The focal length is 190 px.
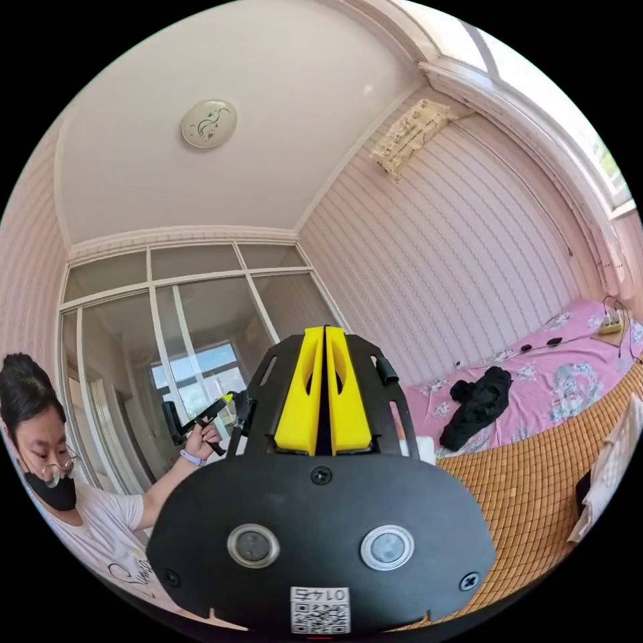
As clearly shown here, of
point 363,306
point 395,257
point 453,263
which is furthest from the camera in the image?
point 363,306

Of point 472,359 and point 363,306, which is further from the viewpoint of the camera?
point 363,306

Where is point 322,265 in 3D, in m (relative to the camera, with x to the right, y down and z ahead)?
(0.032, -0.702, 2.071)

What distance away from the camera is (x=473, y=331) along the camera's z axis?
1.18 m

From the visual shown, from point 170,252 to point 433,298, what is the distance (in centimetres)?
236.6

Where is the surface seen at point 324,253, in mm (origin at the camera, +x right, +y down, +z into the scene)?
(54, -824, 2009)

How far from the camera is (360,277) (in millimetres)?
1783

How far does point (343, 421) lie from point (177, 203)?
1967mm

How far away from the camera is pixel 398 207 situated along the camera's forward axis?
1339mm

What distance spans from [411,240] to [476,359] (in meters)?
1.11

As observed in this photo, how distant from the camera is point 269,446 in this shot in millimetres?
57

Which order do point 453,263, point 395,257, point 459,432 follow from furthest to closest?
point 395,257 > point 453,263 > point 459,432

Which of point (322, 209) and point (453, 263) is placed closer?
point (453, 263)

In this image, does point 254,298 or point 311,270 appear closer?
point 254,298

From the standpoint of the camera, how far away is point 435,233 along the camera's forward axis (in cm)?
121.1

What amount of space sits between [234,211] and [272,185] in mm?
449

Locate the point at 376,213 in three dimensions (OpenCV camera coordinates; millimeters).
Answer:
(513, -1031, 1494)

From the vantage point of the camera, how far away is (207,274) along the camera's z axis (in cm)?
148.3

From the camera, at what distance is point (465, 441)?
614 mm

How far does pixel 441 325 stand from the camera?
1362 millimetres

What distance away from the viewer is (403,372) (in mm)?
1697

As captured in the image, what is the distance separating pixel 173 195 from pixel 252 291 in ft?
3.73

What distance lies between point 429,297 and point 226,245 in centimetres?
201.8
